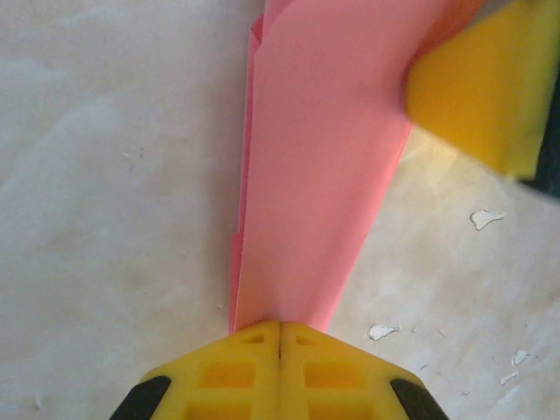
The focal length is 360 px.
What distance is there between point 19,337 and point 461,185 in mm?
123

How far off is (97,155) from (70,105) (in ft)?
0.033

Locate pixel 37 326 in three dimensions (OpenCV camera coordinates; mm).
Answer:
(-49, 24, 71)

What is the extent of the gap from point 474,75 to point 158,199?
0.070m

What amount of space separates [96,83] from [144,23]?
0.049 ft

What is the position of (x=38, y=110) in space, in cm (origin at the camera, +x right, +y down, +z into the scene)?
(-4.4, -1.8, 6.4)

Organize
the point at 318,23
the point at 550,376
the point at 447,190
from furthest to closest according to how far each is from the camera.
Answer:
the point at 550,376 → the point at 447,190 → the point at 318,23

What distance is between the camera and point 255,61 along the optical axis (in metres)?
0.076

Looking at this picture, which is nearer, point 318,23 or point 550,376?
point 318,23

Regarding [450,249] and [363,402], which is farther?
[450,249]

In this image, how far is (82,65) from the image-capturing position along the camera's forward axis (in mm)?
65

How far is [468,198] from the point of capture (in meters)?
0.115

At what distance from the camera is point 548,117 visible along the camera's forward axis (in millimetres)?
61

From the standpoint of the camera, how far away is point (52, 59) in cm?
6.3

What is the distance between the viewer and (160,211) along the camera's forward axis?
0.250 feet

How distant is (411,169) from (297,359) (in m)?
0.063

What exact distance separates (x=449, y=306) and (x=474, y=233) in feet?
0.088

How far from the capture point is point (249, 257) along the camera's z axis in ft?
0.278

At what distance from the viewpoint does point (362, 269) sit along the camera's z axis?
0.338ft

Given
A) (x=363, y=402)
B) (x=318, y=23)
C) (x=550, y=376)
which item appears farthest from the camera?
(x=550, y=376)

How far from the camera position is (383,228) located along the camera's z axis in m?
0.103

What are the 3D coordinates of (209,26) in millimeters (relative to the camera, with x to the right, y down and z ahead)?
(-14, -38, 72)
